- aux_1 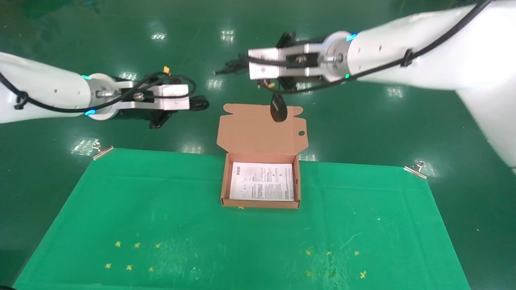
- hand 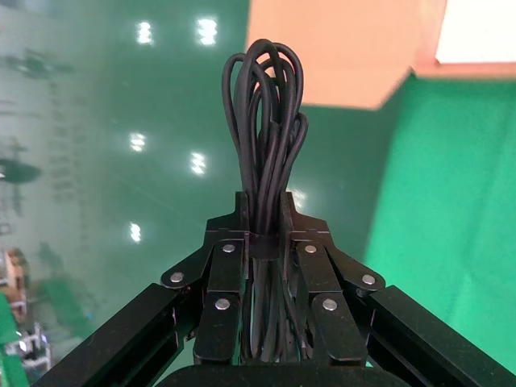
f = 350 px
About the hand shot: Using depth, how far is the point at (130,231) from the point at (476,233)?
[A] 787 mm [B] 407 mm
A

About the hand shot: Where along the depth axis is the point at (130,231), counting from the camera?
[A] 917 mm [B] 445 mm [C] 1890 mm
A

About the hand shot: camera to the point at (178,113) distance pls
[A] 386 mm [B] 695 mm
B

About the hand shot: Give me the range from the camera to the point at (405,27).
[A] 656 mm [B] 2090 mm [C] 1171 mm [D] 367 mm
D

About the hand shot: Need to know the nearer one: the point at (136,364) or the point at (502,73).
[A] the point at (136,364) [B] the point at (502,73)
A

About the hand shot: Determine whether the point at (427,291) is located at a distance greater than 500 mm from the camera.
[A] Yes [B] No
B

